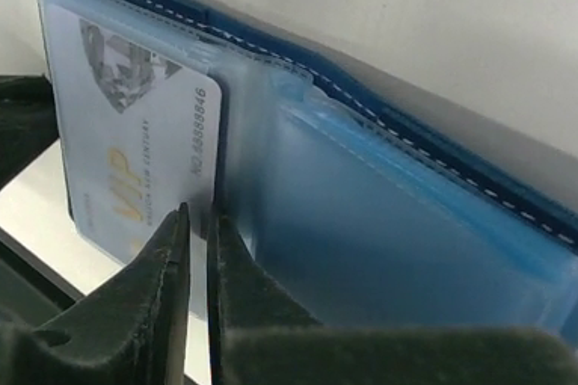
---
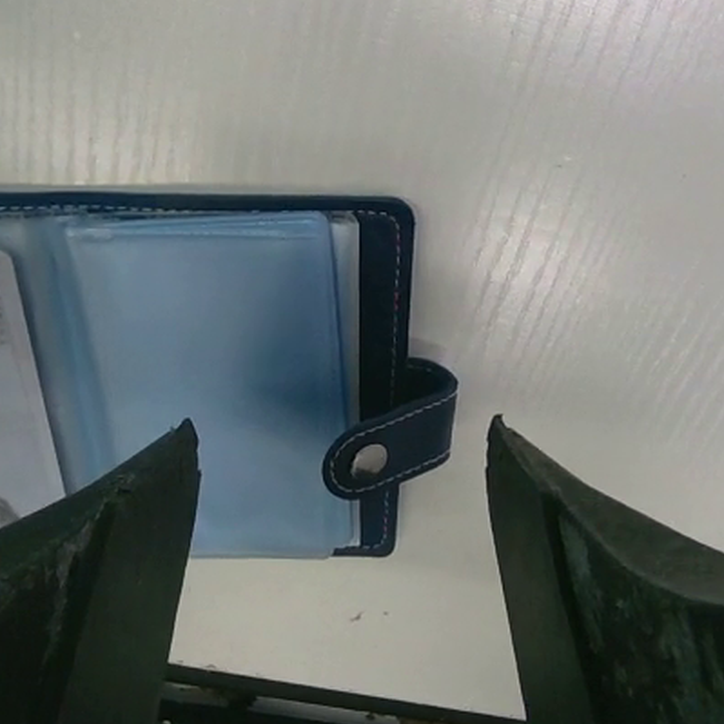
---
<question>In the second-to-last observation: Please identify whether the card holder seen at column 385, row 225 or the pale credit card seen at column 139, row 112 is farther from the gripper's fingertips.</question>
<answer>The card holder.</answer>
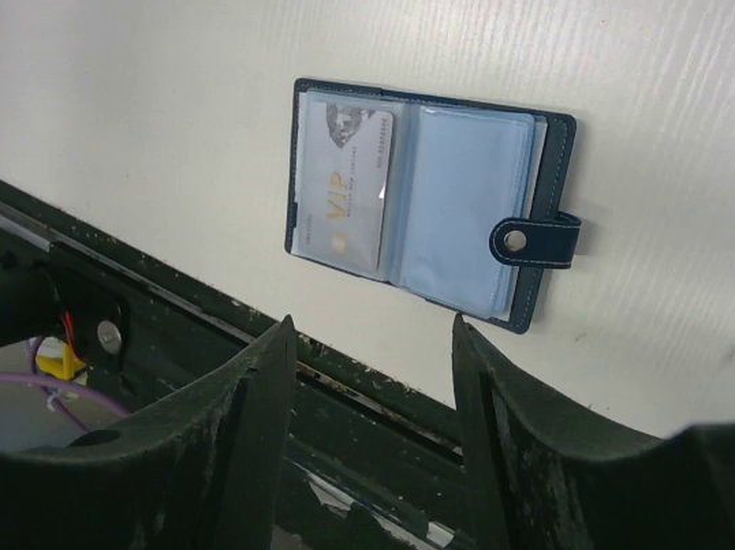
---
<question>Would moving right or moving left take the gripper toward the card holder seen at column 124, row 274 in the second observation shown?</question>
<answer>Left.</answer>
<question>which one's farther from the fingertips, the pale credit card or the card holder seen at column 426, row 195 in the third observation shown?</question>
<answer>The pale credit card.</answer>
